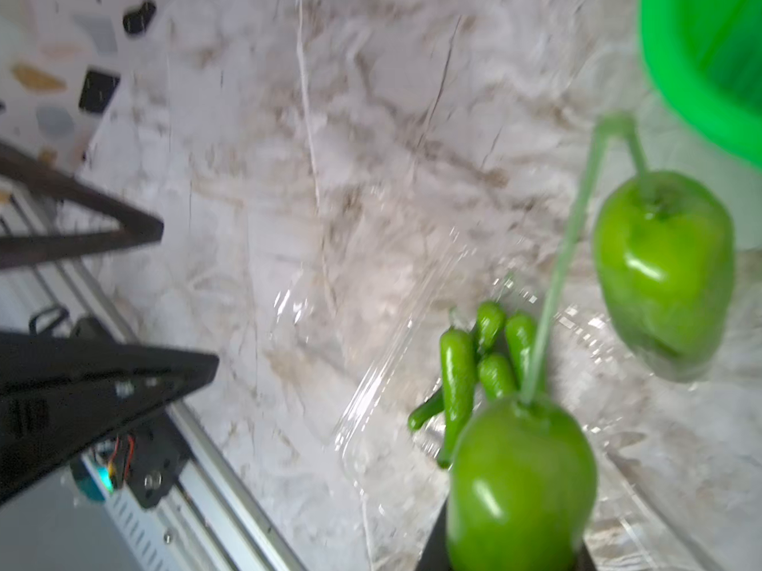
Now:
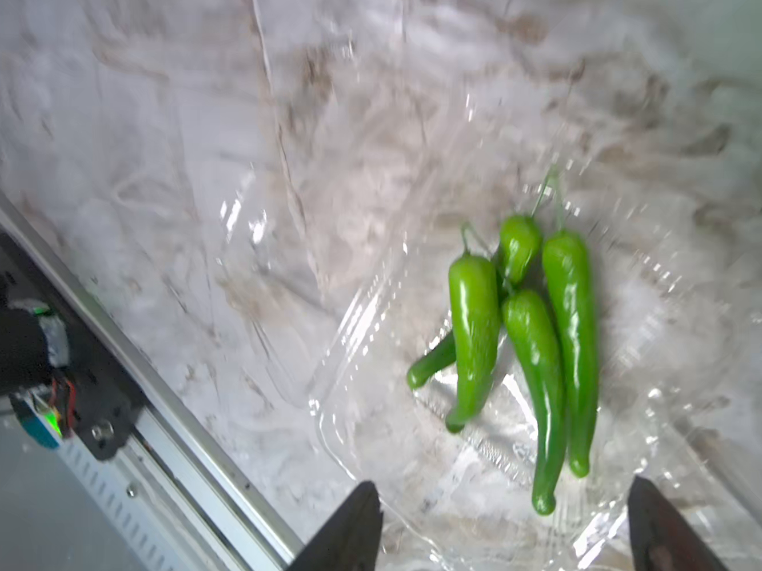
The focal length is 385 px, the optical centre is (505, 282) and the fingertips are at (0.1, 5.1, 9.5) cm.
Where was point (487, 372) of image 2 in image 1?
[467, 415]
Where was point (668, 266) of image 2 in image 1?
[595, 336]
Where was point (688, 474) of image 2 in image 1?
[620, 497]
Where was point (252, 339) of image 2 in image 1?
[287, 398]
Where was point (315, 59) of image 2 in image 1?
[352, 193]
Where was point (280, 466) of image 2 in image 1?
[300, 508]
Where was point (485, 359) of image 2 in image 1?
[464, 404]
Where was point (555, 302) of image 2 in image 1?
[515, 362]
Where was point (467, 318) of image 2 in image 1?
[451, 373]
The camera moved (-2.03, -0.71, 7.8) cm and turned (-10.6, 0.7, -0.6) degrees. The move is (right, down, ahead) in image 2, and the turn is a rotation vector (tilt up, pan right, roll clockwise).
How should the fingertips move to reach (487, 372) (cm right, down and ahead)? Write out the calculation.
Match in image 1: (467, 415)
Lens distortion: small, but non-square pixels can throw off triangulation
Depth by eye: about 17.5 cm
Right of the camera: about -0.8 cm
Down from the camera: about 3.8 cm
From the fingertips = (right, down, depth) - fingertips = (-0.8, 3.8, 17.5) - (0.1, 5.1, 9.5) = (-0.9, -1.3, 8.0) cm
Would the fingertips close on that exact spot? no
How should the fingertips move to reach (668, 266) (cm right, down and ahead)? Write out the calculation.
Match in image 1: (595, 336)
Lens distortion: small
Corrected for the turn = (595, 336) rotated by (10.6, -0.7, 0.6) degrees = (589, 265)
Shift in x = 589 - 668 = -79 px
Pixels from centre = 589 - 505 = 84 px
Depth = (focal length * move right - pixels from centre * move ahead) / shift = (385 * (-2.03) - 84 * 7.8) / (-79) = (-781.55 - 655.2) / (-79) = -1436.75 / (-79) = 18.2 cm
Right of the camera = (x - centre x) * depth / focal length = (668 - 505) * 18.2 / 385 = 7.7 cm
Down from the camera = (y - centre y) * depth / focal length = (266 - 282) * 18.2 / 385 = -0.8 cm
From the fingertips = (right, down, depth) - fingertips = (7.7, -0.8, 18.2) - (0.1, 5.1, 9.5) = (7.6, -5.9, 8.7) cm
Would the fingertips close on that exact spot? no
